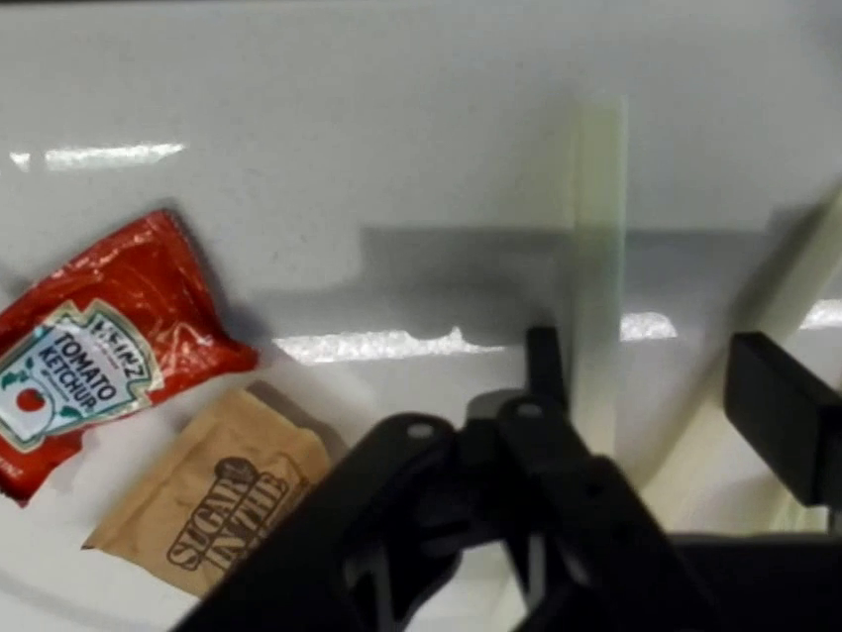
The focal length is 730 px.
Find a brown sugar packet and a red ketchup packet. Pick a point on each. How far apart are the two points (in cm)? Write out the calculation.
Brown sugar packet: pixel (223, 494), depth ≈ 16.7 cm
Red ketchup packet: pixel (78, 355), depth ≈ 15.2 cm
Offset in the image plane ≈ 4.1 cm
Depth offset = 16.7 - 15.2 = 1.5 cm
Total distance = sqrt(offset in the image plane^2 + depth offset^2) = sqrt(4.1^2 + 1.5^2) = 4.4 cm
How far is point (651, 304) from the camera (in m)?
0.17
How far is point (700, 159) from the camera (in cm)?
15.7
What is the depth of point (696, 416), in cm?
18.0
